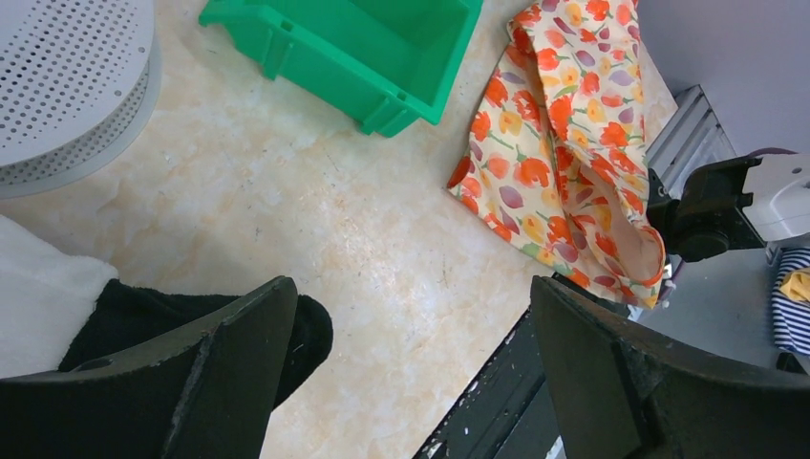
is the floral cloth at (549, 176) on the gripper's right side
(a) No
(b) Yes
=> b
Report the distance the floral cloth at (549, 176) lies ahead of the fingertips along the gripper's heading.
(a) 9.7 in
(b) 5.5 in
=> a
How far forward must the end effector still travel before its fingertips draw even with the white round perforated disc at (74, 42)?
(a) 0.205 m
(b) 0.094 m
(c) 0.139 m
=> c
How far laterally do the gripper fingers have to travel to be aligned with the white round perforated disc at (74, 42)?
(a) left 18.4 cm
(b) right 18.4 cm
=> a
